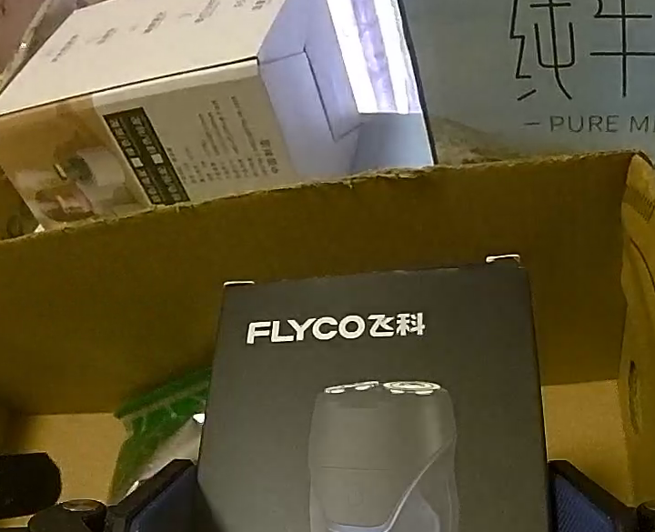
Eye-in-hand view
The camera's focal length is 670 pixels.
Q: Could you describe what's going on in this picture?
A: A black FLYCO box with a picture of a shaver on it is in front of the camera, between the dark jaws of a gripper. Around it is an open brown cardboard box with a green and clear plastic packet inside. Behind the cardboard edge are a mostly white package with Chinese text and a grey-blue one with large Chinese characters.
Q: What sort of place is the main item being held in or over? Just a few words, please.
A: An open cardboard box
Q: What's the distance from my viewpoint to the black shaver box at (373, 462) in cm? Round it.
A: 12cm.
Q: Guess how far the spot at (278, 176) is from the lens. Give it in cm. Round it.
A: 34cm.
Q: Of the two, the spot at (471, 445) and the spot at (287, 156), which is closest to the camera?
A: The spot at (471, 445).
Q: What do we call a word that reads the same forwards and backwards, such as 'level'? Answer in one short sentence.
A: A word like that is called a palindrome.
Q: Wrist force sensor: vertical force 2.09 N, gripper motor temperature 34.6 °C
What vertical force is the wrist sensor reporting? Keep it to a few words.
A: 2.09 N
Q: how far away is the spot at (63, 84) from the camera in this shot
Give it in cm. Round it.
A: 34cm.
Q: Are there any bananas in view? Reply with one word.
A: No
